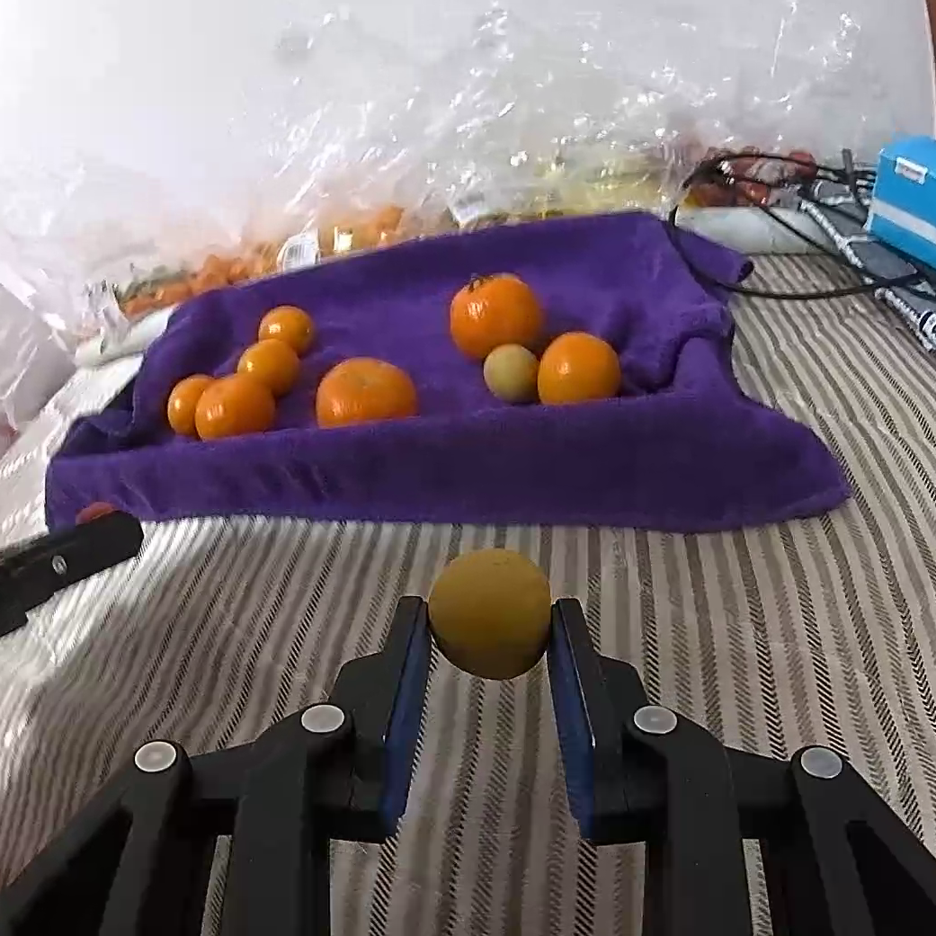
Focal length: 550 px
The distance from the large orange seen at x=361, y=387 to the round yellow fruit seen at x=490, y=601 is 13.3 cm.
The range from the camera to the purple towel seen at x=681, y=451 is 16.2 cm.
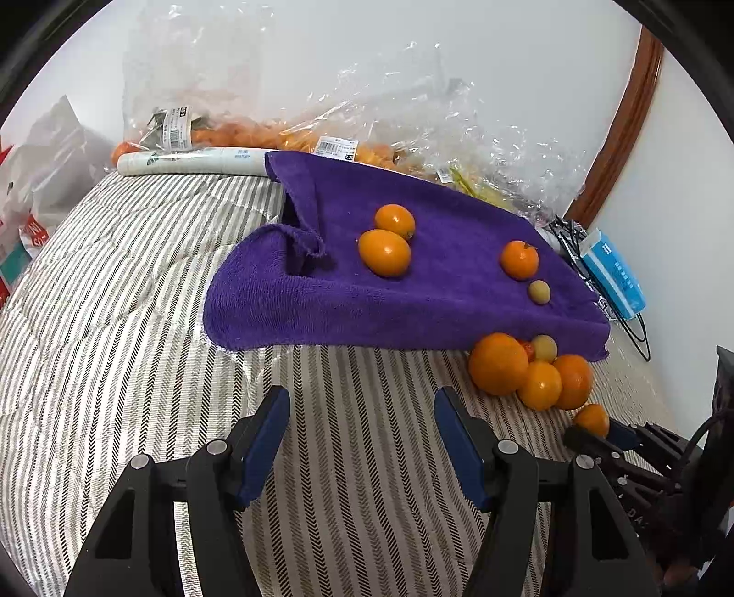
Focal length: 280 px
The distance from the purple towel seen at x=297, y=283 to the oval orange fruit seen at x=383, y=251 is 7.8 cm.
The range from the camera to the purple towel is 13.1 cm.
